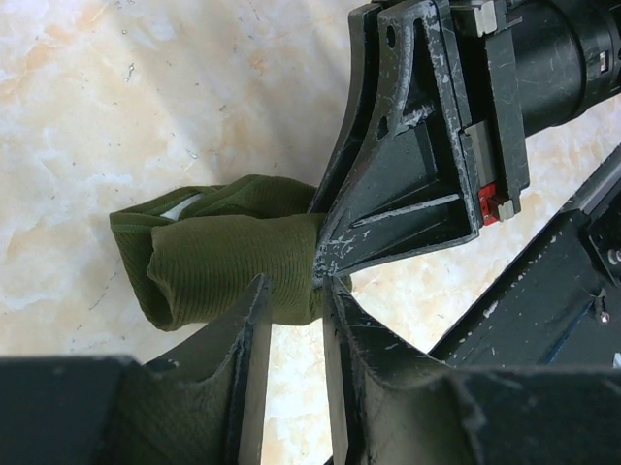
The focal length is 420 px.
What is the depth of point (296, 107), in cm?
25.3
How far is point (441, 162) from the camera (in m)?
0.18
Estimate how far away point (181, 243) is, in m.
0.18
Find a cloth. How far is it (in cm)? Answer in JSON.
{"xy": [242, 234], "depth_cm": 18.4}
